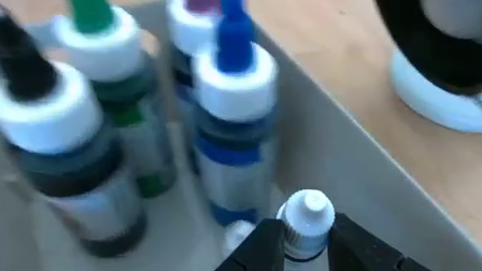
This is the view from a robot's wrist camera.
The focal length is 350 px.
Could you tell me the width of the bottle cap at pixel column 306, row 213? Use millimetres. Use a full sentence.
A gripper closing on the bottle cap at pixel column 306, row 213 needs an opening of about 13 mm.
